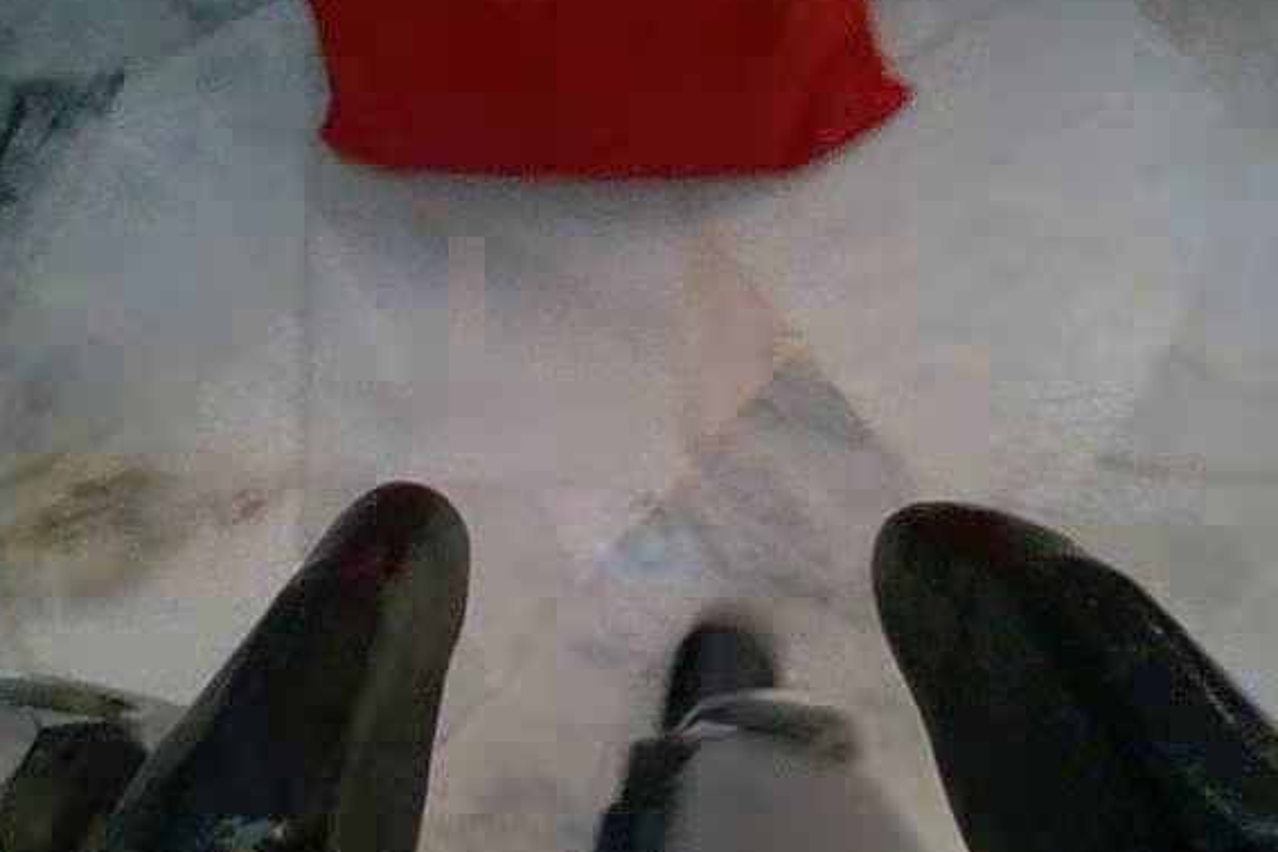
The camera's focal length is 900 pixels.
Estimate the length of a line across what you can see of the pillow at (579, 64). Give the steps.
Real span ≈ 35.7 cm
Endpoints: (323, 64), (886, 64)
Span in the image = 886 - 323 = 563 px
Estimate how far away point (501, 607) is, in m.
0.621
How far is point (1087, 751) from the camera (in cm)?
6.5
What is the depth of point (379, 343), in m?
0.640
